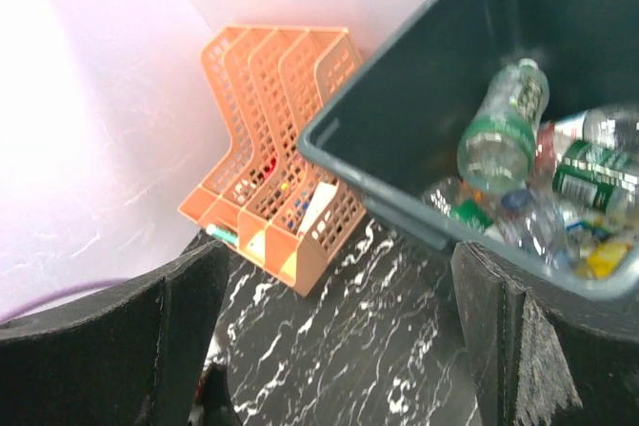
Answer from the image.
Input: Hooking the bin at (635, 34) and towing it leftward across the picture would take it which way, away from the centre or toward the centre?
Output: toward the centre
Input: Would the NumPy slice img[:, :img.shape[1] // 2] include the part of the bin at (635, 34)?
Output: no
